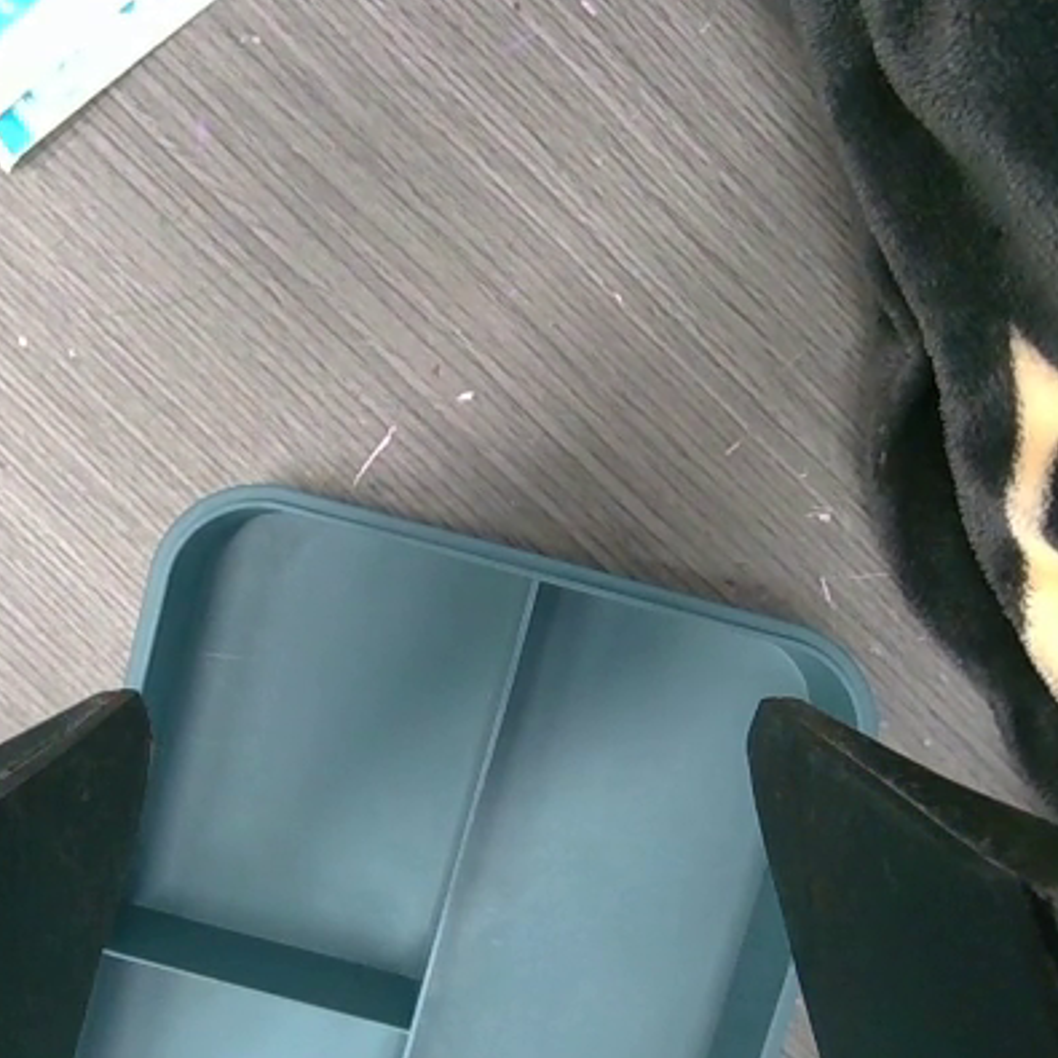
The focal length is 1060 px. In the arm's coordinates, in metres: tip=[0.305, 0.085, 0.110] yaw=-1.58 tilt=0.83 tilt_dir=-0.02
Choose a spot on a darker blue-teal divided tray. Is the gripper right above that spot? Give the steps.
Darker blue-teal divided tray: pixel (448, 968)
Going straight down, the gripper lands at: (442, 652)
Error right in the image ≈ 0.002 m
Error up in the image ≈ -0.076 m
Image right, in the arm's axes = (cos(yaw), sin(yaw)) = (cos(-1.58), sin(-1.58)) = (-0.009, -1.000)
Image up, in the arm's axes = (-sin(yaw), cos(yaw)) = (1.000, -0.009)
Move = error right * image right + error up * image up = 0.002 * (-0.009, -1.000) + (-0.076) * (1.000, -0.009) = (-0.076, -0.001) m
Target = tip + move = (0.305, 0.085) + (-0.076, -0.001) = (0.229, 0.084) m
Length of the move = sqrt((-0.076)^2 + (-0.001)^2) = 0.076 m
Lined up (within 0.02 m)? 0.076 >= 0.02, so no
